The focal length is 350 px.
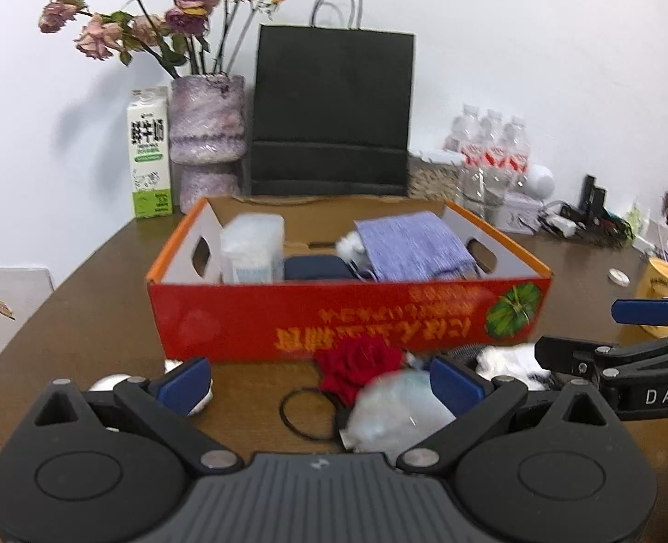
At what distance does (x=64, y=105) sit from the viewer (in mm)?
508

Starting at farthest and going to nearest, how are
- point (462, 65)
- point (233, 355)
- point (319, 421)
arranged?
point (462, 65)
point (233, 355)
point (319, 421)

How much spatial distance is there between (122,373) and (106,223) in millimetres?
568

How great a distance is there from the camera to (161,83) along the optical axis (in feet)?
1.761

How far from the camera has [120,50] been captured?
0.356m

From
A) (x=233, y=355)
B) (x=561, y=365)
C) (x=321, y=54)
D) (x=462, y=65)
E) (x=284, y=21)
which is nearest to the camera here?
(x=561, y=365)

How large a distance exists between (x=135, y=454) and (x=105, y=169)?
2.427 ft

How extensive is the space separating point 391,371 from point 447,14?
0.689m

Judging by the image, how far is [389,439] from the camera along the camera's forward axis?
0.495 feet

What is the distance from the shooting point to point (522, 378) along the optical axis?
0.223m

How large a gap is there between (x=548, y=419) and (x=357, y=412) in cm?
12.1

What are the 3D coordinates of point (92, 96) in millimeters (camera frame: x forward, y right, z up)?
(516, -496, 366)

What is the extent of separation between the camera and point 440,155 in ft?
1.807

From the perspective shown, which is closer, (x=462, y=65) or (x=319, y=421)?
(x=319, y=421)

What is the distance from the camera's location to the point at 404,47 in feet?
1.499

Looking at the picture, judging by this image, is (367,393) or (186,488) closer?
(186,488)

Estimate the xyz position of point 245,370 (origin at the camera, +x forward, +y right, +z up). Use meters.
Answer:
(0.241, -0.065, -0.073)

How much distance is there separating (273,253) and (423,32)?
22.73 inches

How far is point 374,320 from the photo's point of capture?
244 mm

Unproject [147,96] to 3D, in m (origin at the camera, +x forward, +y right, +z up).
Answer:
(0.474, -0.317, 0.303)

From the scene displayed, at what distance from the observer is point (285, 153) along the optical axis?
1.723ft

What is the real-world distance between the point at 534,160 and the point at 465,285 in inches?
25.16

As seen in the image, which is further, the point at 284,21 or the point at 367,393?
the point at 284,21
